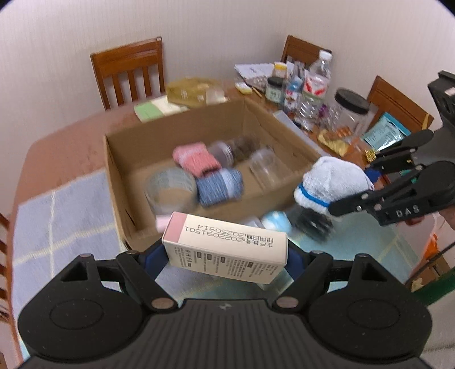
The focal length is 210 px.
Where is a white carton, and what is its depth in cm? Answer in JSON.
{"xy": [227, 250], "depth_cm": 12.0}
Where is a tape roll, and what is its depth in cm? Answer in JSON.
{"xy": [170, 187], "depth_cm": 36.7}
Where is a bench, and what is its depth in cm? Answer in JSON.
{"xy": [57, 148], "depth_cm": 44.7}
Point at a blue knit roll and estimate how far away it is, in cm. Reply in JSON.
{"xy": [220, 186], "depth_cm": 33.2}
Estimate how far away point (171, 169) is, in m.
0.34
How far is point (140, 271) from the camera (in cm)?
7.9
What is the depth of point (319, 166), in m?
0.23
